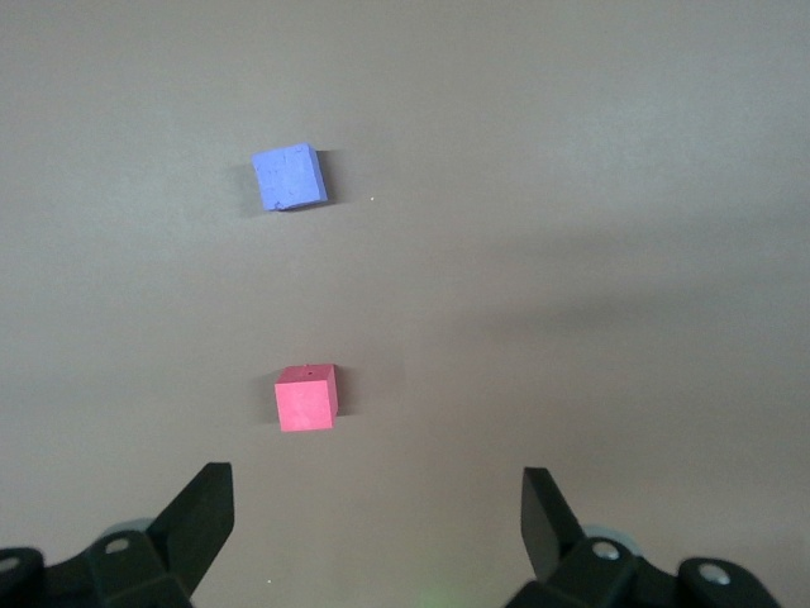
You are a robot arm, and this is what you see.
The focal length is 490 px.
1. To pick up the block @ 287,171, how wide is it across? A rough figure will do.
7 cm
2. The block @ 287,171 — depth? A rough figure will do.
51 cm
